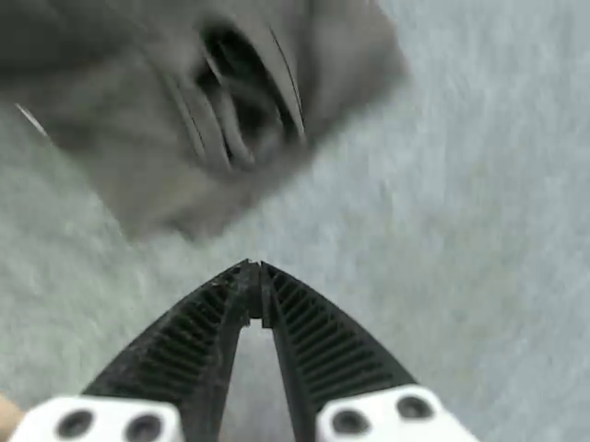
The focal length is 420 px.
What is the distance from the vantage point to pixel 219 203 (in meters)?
0.22

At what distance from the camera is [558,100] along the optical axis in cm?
24.2

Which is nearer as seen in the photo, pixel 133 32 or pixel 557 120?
pixel 133 32

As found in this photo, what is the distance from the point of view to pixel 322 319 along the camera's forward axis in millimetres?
105

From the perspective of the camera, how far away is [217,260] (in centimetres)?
23.0

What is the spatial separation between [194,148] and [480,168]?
0.533 feet

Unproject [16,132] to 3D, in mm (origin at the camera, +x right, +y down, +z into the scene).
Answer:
(-128, -39, 196)

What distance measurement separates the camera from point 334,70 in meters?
0.21

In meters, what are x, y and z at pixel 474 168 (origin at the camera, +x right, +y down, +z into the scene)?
(0.107, -0.027, 0.244)

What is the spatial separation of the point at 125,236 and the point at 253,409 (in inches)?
5.20

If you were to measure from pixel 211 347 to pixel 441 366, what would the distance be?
0.23m

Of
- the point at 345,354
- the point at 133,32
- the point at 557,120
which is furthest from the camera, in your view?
the point at 557,120

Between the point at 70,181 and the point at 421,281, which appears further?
the point at 421,281

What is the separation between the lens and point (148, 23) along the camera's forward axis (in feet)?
0.64

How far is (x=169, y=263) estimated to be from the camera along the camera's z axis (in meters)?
0.23

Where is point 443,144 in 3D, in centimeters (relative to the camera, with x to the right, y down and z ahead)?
(8.7, -4.0, 23.6)

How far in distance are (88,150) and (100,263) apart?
59mm

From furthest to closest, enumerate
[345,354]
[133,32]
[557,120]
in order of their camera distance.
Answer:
[557,120] > [133,32] > [345,354]

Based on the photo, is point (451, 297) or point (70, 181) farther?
point (451, 297)

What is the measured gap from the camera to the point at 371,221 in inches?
9.45

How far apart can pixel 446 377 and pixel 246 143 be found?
0.20 metres

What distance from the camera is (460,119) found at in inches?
9.22

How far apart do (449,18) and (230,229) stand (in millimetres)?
159
